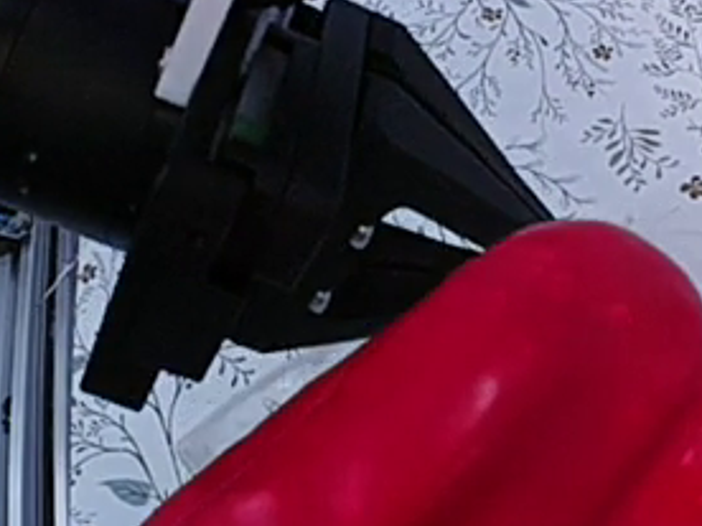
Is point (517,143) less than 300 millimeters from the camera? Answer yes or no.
No.
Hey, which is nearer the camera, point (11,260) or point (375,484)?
point (375,484)
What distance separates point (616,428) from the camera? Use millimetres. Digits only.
68
